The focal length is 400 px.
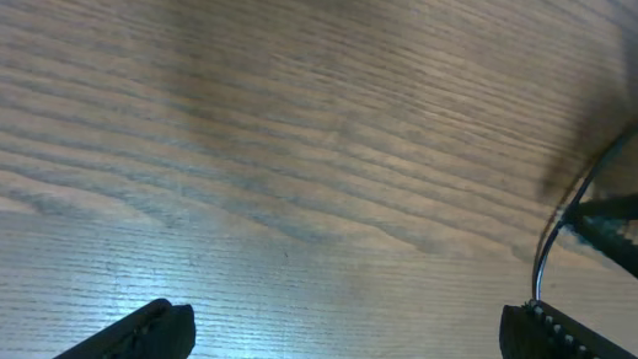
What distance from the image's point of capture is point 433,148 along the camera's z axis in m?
0.27

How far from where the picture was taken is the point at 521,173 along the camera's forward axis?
287 millimetres

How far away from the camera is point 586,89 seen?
0.30 meters

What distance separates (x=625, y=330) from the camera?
1.077ft

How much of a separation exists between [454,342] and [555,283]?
0.10m

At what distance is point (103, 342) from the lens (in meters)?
0.07

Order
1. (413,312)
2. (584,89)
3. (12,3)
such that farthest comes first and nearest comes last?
1. (584,89)
2. (413,312)
3. (12,3)

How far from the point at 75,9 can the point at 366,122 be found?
0.548 ft

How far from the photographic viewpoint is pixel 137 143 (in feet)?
0.73

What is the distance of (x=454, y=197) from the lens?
27.4 centimetres

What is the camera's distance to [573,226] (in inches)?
10.32

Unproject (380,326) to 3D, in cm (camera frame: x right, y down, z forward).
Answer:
(4.2, 10.0, 26.8)

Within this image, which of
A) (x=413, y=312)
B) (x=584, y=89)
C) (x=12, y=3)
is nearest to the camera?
(x=12, y=3)

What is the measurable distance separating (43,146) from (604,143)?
1.255 ft

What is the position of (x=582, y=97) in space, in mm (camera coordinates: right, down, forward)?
(206, -64, 296)

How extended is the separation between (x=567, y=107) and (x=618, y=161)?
0.07m

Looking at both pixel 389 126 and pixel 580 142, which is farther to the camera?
pixel 580 142

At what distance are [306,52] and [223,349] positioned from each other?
0.609 feet

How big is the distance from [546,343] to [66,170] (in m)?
0.23

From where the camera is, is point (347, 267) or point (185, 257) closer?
point (185, 257)

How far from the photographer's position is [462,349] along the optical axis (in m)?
0.29

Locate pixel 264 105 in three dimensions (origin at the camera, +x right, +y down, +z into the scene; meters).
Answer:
(-0.031, -0.044, 0.238)

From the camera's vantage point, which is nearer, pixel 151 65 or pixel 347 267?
pixel 151 65
